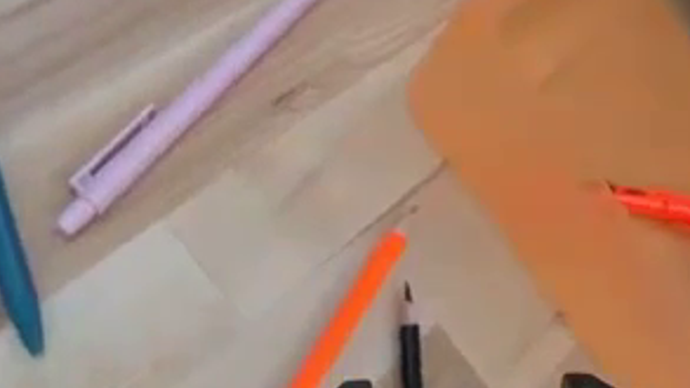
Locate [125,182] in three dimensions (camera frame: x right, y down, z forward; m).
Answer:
(-0.067, -0.003, 0.240)

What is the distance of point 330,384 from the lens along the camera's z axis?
0.251 metres

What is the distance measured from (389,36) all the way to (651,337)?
0.154 m

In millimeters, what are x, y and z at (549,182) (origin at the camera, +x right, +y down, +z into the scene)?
(75, -4, 277)

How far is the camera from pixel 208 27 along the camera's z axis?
272mm

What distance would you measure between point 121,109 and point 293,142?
0.189 feet

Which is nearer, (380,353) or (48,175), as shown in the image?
(48,175)

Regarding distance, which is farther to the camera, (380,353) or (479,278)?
(479,278)

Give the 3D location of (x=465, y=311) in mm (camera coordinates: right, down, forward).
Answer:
(45, 44, 281)

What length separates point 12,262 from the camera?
219 millimetres

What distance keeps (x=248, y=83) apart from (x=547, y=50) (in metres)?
0.140

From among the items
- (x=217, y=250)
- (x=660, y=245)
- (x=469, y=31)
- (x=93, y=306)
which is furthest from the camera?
(x=660, y=245)

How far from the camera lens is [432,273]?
0.919 ft

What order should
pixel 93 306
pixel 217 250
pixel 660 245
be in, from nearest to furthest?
pixel 93 306, pixel 217 250, pixel 660 245

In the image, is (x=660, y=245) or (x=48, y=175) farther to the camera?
(x=660, y=245)

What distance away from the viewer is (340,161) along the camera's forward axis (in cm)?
27.8

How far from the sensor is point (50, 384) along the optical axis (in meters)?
0.217

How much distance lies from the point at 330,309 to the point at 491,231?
7.6cm

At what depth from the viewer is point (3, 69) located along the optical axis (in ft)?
0.785

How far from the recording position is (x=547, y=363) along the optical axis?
290 millimetres

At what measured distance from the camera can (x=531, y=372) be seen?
285 mm

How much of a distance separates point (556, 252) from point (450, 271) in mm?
43

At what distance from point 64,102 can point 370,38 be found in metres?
0.115
